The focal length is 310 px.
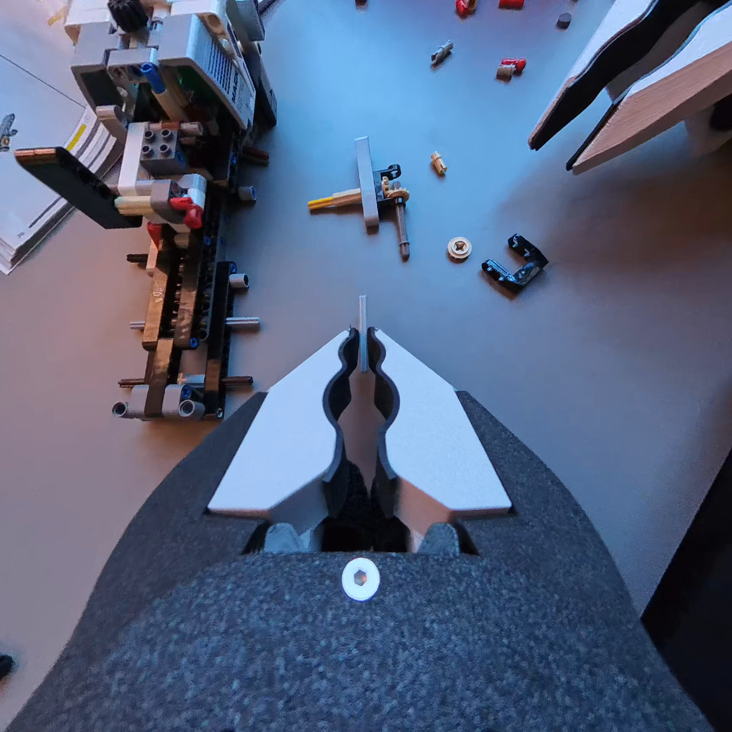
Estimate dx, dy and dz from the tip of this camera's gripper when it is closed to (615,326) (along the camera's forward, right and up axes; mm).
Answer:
(2, 126, 6)

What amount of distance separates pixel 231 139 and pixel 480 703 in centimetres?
21.3

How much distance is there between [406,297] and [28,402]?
0.212 m

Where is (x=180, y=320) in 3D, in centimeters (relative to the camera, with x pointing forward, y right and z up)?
(14.7, -8.8, 2.2)

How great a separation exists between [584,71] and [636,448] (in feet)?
0.547

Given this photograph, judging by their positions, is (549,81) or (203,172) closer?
(203,172)

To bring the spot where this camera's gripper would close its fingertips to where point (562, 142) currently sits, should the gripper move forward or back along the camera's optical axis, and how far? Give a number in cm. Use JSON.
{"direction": "forward", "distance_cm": 2.7}

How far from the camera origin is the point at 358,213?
0.179 metres

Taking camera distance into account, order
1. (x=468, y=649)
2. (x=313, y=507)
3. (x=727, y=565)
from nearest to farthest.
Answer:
(x=468, y=649), (x=313, y=507), (x=727, y=565)

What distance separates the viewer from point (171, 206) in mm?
133

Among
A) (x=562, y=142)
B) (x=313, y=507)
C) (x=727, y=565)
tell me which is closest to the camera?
(x=313, y=507)

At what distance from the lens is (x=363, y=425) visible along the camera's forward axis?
0.500 feet

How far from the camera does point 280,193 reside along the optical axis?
0.606 feet

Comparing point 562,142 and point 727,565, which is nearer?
point 727,565

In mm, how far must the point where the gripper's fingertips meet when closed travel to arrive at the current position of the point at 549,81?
201

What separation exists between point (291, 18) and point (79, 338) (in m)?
0.257

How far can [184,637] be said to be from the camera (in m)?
0.043

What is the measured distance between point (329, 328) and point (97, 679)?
0.459 ft

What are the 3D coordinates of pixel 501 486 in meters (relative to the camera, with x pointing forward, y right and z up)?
(0.069, 0.030, -0.027)

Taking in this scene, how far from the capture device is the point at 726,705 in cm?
11.3

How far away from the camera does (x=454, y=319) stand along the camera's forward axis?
0.530 feet

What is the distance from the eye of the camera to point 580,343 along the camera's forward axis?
0.507 feet

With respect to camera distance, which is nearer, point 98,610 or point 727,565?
point 98,610

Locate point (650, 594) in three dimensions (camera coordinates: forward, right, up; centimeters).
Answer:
(12.9, 12.0, -9.6)

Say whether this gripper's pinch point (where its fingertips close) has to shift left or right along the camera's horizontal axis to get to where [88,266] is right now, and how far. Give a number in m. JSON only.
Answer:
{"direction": "left", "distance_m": 0.164}

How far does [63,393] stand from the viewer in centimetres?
16.5

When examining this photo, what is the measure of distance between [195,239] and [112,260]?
67 mm
